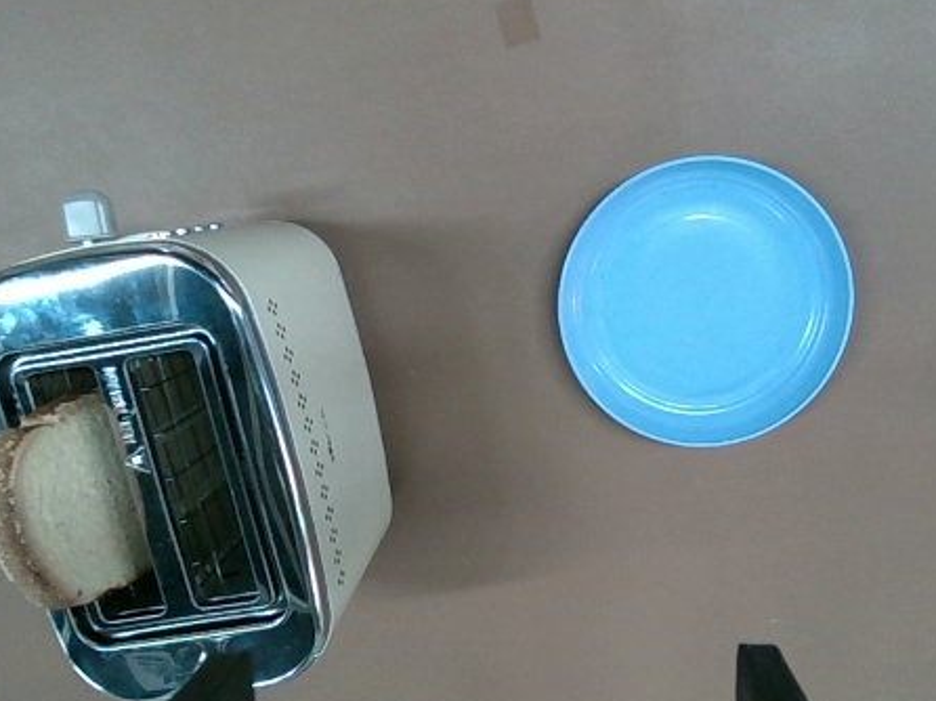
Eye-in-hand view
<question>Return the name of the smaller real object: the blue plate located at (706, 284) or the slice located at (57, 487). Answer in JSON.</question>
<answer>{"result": "slice"}</answer>
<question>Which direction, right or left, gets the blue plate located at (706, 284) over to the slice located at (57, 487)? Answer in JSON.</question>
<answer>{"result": "left"}</answer>
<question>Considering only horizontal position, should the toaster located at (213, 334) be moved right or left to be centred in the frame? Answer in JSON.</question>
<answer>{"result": "right"}</answer>
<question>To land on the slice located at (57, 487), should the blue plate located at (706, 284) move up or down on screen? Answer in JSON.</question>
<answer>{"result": "down"}</answer>
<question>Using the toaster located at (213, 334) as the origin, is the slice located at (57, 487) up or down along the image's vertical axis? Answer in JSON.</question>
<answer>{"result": "down"}</answer>
